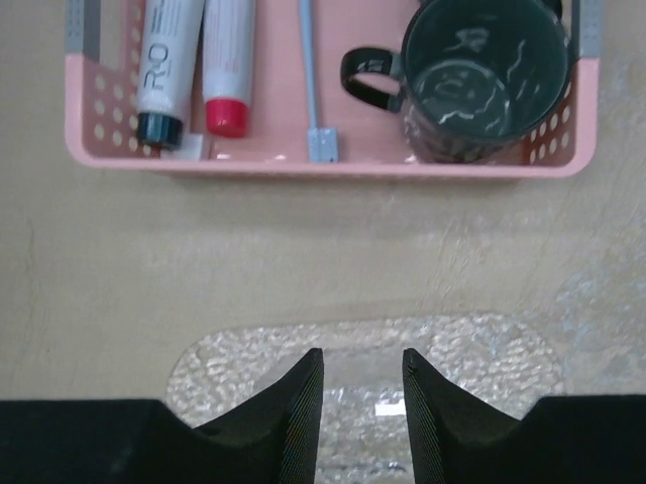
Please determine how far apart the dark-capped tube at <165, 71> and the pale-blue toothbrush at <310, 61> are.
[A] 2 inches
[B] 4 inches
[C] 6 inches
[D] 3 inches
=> B
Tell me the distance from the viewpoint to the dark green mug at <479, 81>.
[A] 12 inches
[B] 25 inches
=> A
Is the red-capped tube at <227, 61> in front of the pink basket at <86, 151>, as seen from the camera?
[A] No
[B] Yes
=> A
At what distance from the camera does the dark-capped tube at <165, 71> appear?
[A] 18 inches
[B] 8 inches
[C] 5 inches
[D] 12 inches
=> D
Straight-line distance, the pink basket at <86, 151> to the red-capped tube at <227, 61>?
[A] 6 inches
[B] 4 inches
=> B
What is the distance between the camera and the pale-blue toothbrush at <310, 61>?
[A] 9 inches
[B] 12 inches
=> B
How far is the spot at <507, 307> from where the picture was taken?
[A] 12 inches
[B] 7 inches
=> A
